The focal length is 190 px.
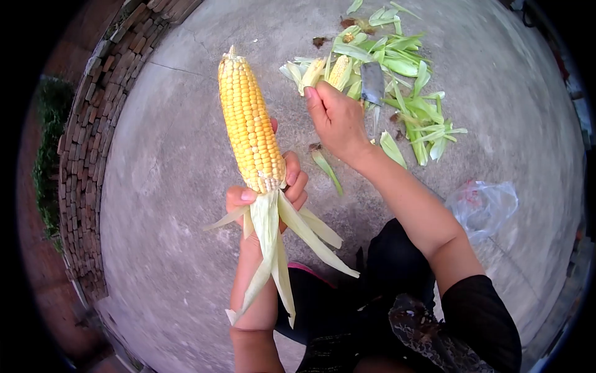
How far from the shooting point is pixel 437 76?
0.579 metres

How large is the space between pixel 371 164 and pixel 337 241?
13.8 centimetres

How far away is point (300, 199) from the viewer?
228 mm

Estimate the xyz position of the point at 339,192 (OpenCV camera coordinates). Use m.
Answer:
(0.103, -0.009, 0.641)

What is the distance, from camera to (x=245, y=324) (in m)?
0.245

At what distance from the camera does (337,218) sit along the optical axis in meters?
0.646

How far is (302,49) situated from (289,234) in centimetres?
73.6

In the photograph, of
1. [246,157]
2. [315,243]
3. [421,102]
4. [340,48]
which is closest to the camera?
[246,157]

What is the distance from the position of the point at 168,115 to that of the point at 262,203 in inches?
35.95

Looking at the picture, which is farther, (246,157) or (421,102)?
(421,102)

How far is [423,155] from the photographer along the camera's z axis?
57.4cm

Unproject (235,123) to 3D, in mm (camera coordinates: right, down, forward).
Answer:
(-74, -72, 175)

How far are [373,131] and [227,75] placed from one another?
555 millimetres

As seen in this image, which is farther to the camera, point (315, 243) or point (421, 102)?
point (421, 102)

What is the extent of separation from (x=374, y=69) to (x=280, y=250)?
71.3 cm

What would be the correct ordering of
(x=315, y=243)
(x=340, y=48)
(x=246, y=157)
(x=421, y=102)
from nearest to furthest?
1. (x=246, y=157)
2. (x=315, y=243)
3. (x=421, y=102)
4. (x=340, y=48)

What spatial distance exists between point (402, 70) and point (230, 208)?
2.579 ft

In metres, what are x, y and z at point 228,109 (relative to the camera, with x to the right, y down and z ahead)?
(-0.083, -0.087, 0.171)

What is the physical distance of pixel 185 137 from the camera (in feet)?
2.292

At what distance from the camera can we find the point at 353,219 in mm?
645

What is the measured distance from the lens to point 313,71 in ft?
1.878

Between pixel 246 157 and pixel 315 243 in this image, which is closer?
pixel 246 157

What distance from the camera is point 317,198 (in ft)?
2.111
